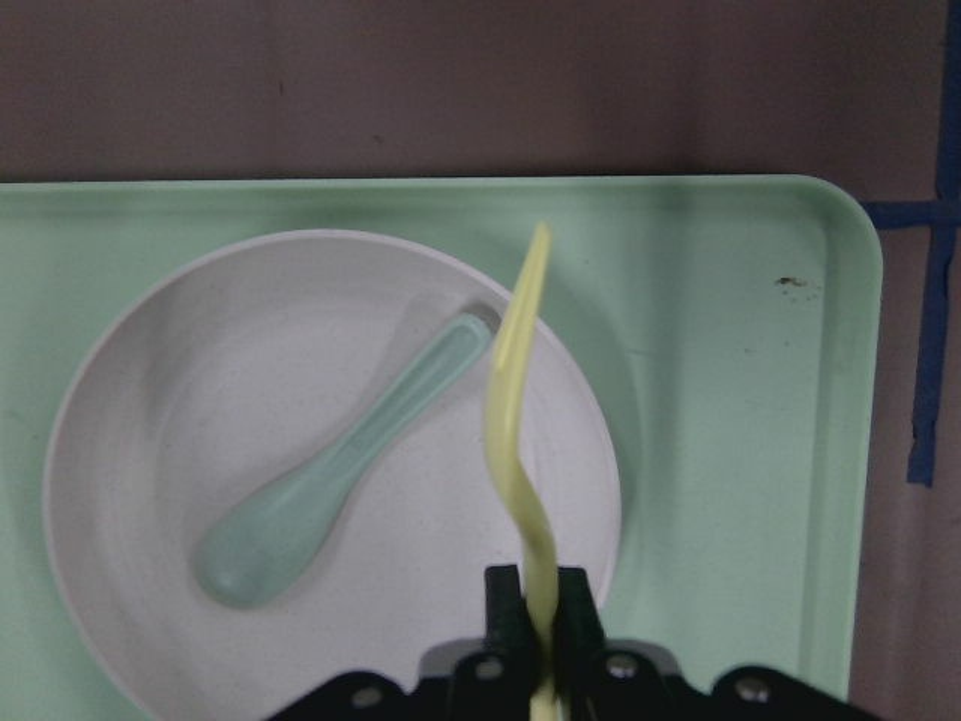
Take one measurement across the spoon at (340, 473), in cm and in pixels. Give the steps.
Real span ≈ 14.7 cm
Edges: (208, 594), (490, 338)
Apparent span = √((490 - 208)² + (594 - 338)²) = 381 px
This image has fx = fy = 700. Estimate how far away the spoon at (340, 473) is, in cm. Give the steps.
Depth = focal length · real span / apparent span = 700 · 14.7 / 381 = 27.0 cm
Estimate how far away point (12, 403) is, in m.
0.259
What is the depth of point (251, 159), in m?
0.252
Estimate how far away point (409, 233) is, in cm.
25.5
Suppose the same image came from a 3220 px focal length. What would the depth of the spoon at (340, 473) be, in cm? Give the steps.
Depth = focal length · real span / apparent span = 3220 · 14.7 / 381 = 124.2 cm
